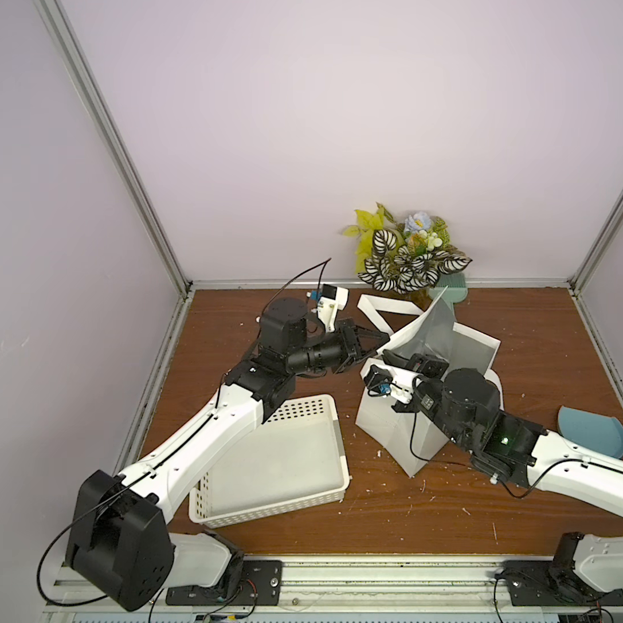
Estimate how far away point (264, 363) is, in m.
0.622
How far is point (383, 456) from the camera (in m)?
0.899
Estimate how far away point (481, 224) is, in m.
1.093
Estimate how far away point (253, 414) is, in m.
0.552
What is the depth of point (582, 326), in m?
1.140
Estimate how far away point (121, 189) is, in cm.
98.1
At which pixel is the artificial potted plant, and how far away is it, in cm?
(409, 256), 94.7 cm
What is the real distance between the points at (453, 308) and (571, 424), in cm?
41.3
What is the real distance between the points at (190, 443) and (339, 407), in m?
0.437
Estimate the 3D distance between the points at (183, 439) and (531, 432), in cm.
44.2
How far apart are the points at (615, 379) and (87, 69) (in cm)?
138.2
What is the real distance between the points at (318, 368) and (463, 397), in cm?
24.0
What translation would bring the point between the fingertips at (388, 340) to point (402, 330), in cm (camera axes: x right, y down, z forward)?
2.5, -1.5, 2.1
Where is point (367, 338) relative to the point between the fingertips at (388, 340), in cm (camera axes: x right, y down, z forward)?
-3.8, -0.3, -0.6
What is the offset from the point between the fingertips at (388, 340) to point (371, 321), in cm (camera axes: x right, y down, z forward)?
-3.0, -3.2, 3.0
